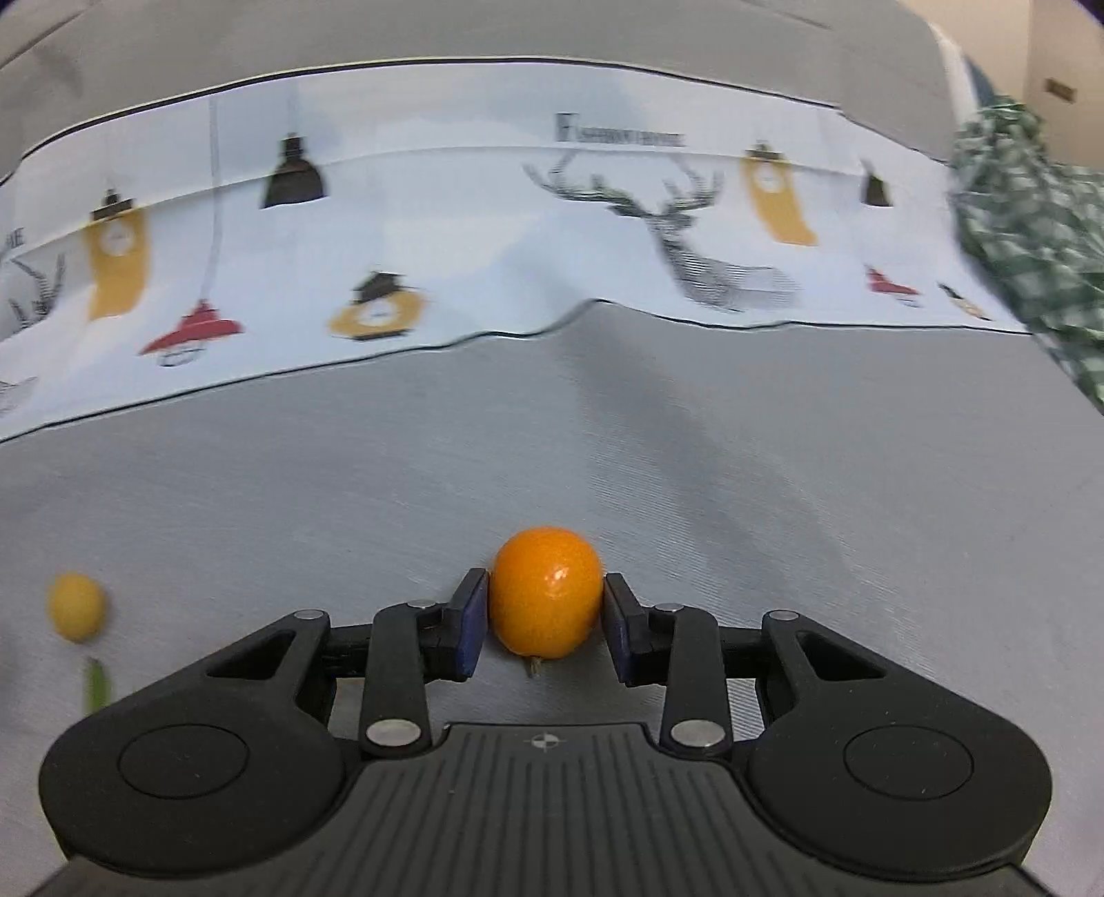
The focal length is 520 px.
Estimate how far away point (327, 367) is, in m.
0.257
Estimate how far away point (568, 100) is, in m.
0.383
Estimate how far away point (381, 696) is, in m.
0.066
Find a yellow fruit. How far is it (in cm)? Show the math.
Location: (546, 577)
Endpoints: (545, 527), (545, 658)
Size in pixels = 658 − 527 = 131 px
Real size ≈ 3.5 cm
Depth = focal length × real size ÷ size in pixels = 520 × 3.5 ÷ 131 = 13.9 cm
